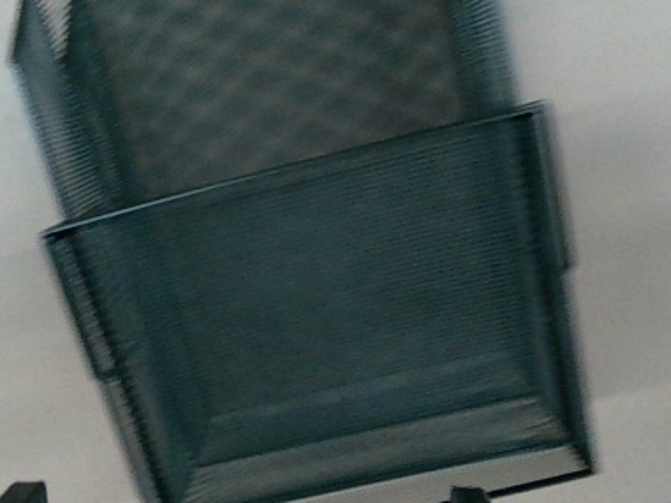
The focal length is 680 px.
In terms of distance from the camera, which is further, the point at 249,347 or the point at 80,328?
the point at 249,347

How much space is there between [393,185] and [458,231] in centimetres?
5.6

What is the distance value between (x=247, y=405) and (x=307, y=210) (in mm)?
157

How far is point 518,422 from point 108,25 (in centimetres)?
37.1

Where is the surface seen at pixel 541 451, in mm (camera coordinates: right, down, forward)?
(117, 114, 392)

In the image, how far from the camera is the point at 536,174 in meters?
0.35

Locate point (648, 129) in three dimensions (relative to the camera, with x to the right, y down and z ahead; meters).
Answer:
(0.215, -0.084, 0.479)

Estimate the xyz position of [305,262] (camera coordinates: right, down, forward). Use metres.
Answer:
(-0.022, 0.008, 0.489)

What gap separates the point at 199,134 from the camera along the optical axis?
18.45 inches

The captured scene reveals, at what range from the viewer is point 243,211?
48.0 centimetres

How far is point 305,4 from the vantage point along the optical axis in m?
0.45

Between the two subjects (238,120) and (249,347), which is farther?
(249,347)

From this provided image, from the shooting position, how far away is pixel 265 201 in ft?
1.57

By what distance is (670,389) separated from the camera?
52.4 centimetres

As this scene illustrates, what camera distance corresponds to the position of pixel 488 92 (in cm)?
40.2

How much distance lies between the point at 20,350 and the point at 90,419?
75mm

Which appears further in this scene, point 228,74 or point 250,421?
point 250,421

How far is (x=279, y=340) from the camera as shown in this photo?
0.50 metres

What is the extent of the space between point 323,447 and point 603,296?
0.23 meters

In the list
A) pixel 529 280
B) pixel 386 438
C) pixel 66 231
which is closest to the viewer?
pixel 66 231

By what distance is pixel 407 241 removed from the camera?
48.6cm

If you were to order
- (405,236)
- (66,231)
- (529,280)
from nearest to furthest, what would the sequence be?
(66,231)
(529,280)
(405,236)

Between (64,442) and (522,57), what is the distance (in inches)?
17.47
